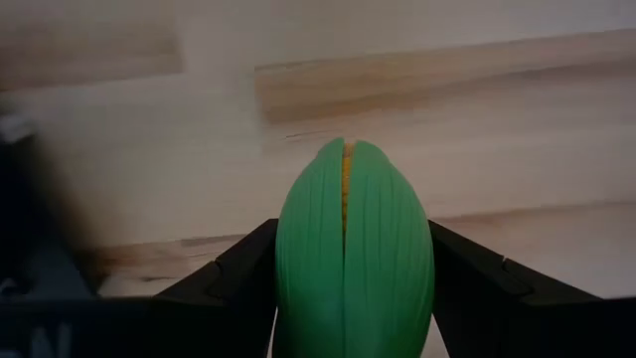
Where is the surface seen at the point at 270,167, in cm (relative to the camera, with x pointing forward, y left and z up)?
(17.4, 2.7, 0.8)

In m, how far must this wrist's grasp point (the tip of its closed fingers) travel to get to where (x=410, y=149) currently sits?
0.081

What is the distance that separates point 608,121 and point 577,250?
9.0 cm

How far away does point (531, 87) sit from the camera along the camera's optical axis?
157 mm

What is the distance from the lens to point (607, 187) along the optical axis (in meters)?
0.188

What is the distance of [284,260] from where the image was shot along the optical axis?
0.082 metres

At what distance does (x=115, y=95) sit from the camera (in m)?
0.152

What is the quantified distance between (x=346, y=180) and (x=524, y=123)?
13.0cm

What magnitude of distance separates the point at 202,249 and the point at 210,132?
78 millimetres

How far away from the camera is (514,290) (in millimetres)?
60

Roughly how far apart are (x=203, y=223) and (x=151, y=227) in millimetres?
31

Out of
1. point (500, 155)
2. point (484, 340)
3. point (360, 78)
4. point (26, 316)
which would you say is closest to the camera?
point (26, 316)

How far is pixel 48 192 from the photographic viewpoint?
17.6 cm

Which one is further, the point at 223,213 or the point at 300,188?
the point at 223,213

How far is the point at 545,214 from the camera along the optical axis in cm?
19.6

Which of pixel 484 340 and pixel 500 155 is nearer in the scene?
pixel 484 340

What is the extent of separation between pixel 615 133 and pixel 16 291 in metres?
0.333

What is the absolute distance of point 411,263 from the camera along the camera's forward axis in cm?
7.8

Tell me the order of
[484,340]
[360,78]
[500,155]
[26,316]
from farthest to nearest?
[500,155] → [360,78] → [484,340] → [26,316]

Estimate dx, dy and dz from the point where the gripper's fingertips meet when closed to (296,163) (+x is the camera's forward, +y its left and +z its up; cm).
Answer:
(6.4, 2.3, 2.9)

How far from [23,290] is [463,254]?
8.77 inches

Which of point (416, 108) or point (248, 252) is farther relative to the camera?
point (416, 108)

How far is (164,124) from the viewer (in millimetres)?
160

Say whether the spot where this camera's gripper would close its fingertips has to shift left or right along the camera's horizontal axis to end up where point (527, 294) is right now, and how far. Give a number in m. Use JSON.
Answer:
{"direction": "right", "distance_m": 0.028}

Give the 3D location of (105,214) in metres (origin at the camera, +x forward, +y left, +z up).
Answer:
(0.185, 0.124, -0.019)

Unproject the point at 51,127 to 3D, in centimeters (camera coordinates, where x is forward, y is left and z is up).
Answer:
(15.9, 13.4, 2.7)

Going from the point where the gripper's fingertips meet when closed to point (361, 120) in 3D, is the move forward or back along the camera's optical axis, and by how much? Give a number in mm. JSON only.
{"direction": "forward", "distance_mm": 54}
